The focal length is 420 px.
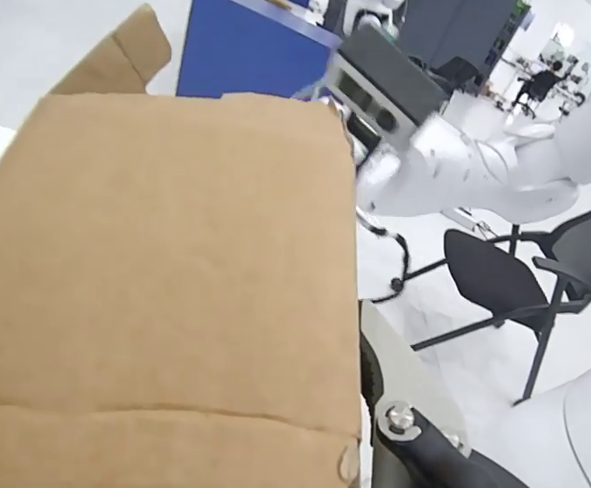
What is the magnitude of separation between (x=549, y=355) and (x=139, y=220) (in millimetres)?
2356

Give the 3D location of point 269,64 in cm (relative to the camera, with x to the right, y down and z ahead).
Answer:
(-8.0, -57.9, 146.6)

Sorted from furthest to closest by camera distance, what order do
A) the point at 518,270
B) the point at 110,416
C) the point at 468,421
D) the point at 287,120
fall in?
the point at 518,270, the point at 468,421, the point at 287,120, the point at 110,416

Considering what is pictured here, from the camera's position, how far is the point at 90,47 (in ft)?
9.400

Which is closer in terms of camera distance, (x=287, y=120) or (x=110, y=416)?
(x=110, y=416)

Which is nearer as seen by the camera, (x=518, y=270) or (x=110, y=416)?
(x=110, y=416)

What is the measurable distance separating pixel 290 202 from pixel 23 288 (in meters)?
0.053

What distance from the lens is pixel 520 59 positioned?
564.6cm

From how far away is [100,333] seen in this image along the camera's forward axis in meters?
0.069

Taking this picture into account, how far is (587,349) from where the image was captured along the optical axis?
210.8cm

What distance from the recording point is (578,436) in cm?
28.9

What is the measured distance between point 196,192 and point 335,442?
0.200 feet

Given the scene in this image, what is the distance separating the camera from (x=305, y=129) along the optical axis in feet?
0.401

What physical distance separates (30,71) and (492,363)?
2703mm

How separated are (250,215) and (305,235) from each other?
0.50 inches

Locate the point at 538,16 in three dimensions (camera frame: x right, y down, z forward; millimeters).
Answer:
(3212, -3053, 5533)

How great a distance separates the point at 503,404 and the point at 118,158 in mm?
1823

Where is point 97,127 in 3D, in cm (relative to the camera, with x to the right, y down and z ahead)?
(-4.5, -2.6, 10.6)

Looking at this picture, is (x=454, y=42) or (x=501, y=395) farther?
(x=454, y=42)

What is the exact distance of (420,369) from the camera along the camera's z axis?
0.093m

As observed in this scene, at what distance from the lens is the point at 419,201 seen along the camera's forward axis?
44.9 cm

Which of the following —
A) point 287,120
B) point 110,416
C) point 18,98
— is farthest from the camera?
point 18,98

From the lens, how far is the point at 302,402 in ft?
0.212
